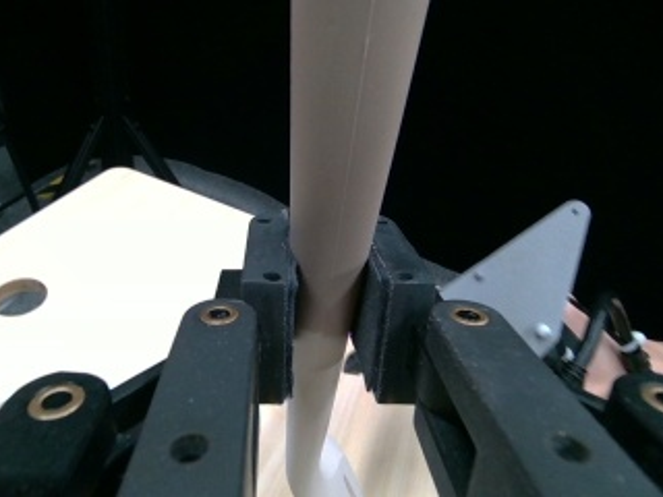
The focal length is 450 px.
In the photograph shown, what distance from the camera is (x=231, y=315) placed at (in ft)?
0.243

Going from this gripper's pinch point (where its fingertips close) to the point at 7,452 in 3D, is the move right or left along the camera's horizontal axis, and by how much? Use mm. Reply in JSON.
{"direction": "left", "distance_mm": 36}

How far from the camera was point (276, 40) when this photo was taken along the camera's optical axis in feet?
3.820

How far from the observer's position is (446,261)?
135.9 cm

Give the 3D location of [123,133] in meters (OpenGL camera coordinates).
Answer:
(-0.673, 0.372, -1.393)

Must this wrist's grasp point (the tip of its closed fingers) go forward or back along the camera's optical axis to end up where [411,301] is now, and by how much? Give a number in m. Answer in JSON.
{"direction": "back", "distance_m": 0.028}

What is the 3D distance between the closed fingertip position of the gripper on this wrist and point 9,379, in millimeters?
361

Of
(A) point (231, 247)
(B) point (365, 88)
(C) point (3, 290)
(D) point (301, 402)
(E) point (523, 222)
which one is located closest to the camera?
(B) point (365, 88)

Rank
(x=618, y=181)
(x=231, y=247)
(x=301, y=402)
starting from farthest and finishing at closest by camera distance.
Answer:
(x=618, y=181)
(x=231, y=247)
(x=301, y=402)

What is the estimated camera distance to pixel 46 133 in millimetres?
1347

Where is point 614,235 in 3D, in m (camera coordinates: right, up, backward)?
(0.681, 0.033, -1.156)

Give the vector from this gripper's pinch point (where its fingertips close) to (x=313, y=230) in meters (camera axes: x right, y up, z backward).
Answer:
(-0.002, 0.005, 0.028)

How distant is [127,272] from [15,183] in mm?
1388

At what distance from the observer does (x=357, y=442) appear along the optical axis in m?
0.373

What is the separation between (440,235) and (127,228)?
97.6 cm

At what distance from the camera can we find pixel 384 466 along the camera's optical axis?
0.363 m

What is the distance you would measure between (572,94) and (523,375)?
1119mm

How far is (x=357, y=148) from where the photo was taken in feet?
0.238

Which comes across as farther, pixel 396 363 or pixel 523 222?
pixel 523 222

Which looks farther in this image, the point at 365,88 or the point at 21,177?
the point at 21,177

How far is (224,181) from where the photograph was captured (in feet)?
5.052

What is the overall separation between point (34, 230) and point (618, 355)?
544mm

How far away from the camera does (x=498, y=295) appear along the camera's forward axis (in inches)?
8.29

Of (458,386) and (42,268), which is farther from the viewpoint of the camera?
(42,268)

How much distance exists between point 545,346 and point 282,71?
1158 millimetres

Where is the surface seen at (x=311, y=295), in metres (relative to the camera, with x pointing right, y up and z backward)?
(-0.004, -0.010, -0.095)
